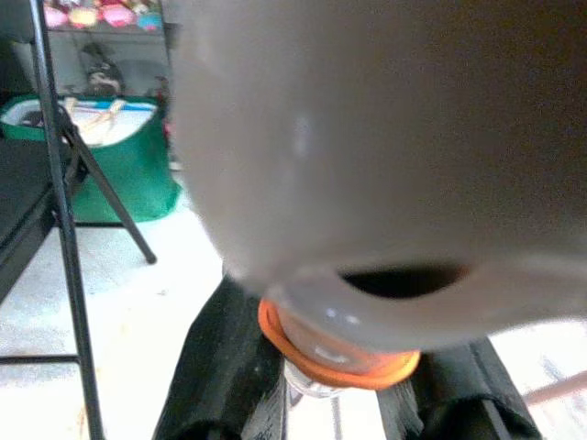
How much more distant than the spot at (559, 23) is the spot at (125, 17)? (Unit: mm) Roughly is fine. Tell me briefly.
910 millimetres more distance.
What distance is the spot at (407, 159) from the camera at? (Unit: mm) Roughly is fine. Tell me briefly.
The camera is 46 millimetres from the spot at (407, 159).
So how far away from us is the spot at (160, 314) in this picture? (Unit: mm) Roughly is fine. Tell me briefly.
About 868 millimetres.
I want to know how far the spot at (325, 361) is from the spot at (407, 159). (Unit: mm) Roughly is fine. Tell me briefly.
Around 36 millimetres, point to point.
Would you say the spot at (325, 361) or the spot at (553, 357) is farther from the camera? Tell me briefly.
Looks like the spot at (553, 357).
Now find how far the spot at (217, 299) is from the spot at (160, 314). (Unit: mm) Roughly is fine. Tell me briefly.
877 millimetres
